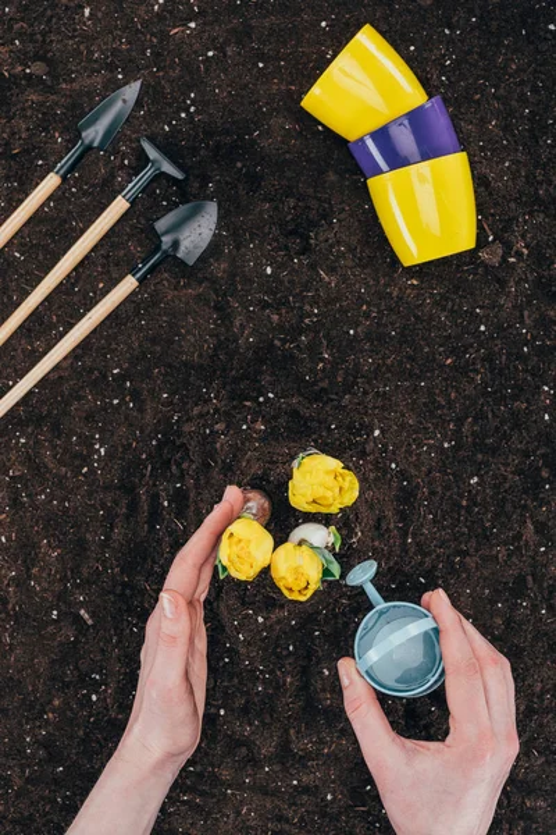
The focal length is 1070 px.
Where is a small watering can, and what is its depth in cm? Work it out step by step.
Position in the image: (396, 642)
Edge pixels: (359, 565), (421, 695)
Apparent size = √((421 - 359)² + (695 - 565)²) = 144 px
True size ≈ 9.1 cm
Distance = focal length · true size / apparent size = 1070 · 9.1 / 144 = 67.6 cm
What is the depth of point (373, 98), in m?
0.733
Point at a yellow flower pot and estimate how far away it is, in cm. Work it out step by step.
Position in the image: (364, 88)
Edge pixels: (316, 117), (405, 61)
Apparent size = √((405 - 316)² + (117 - 61)²) = 105 px
True size ≈ 7.2 cm
Distance = focal length · true size / apparent size = 1070 · 7.2 / 105 = 73.4 cm
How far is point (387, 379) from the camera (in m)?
0.782
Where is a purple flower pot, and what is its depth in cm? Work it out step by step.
Position in the image: (407, 139)
Edge pixels: (357, 160), (451, 121)
Apparent size = √((451 - 357)² + (160 - 121)²) = 102 px
True size ≈ 6.9 cm
Distance = focal length · true size / apparent size = 1070 · 6.9 / 102 = 72.4 cm
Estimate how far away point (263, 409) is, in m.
0.784
